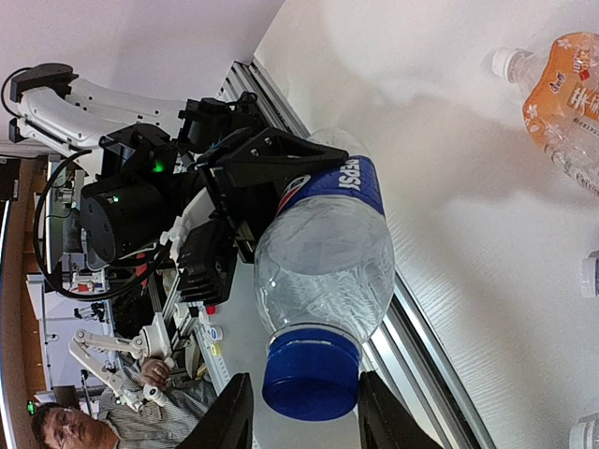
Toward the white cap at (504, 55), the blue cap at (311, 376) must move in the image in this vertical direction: up.
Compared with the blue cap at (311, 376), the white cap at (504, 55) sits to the right in the photo.
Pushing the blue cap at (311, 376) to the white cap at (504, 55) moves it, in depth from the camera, farther
